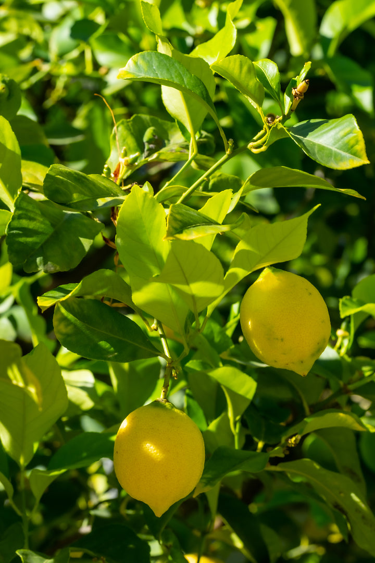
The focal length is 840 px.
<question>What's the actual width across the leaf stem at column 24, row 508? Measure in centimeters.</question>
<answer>I'd estimate 0.3 cm.</answer>
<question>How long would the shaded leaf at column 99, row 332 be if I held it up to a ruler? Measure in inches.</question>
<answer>3.4 in.</answer>
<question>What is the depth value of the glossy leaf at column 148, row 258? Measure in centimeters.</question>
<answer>The glossy leaf at column 148, row 258 sits about 58.4 cm away.</answer>
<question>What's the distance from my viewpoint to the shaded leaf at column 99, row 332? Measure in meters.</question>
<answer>0.632 m.</answer>
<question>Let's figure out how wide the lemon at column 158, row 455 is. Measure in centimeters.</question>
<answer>I'd estimate 6.3 cm.</answer>
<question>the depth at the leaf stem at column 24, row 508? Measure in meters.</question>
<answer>I'd say 0.722 m.</answer>
